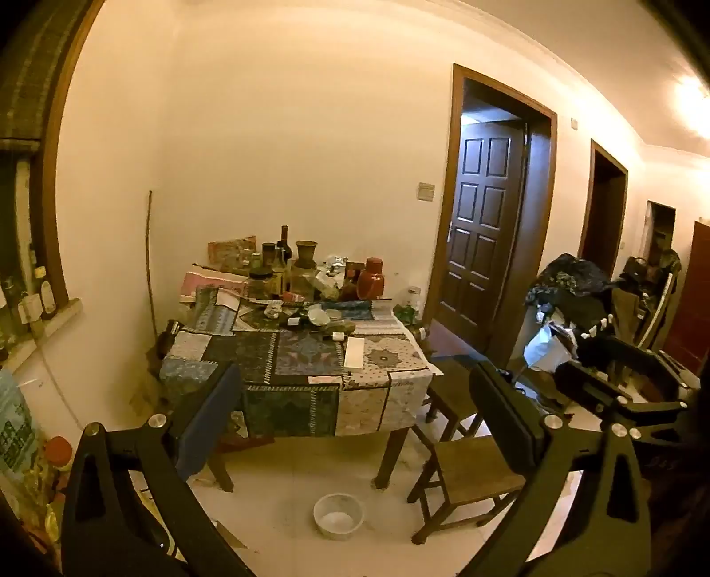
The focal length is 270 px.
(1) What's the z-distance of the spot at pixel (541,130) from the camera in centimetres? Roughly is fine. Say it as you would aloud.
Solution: one hundred twenty-nine centimetres
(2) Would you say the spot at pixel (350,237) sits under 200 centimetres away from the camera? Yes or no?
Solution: yes
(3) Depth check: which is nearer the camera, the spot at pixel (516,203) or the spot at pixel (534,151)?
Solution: the spot at pixel (534,151)
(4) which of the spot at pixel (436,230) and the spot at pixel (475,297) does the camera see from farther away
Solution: the spot at pixel (475,297)
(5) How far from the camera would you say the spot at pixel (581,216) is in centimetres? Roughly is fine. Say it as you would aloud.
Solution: one hundred forty-seven centimetres
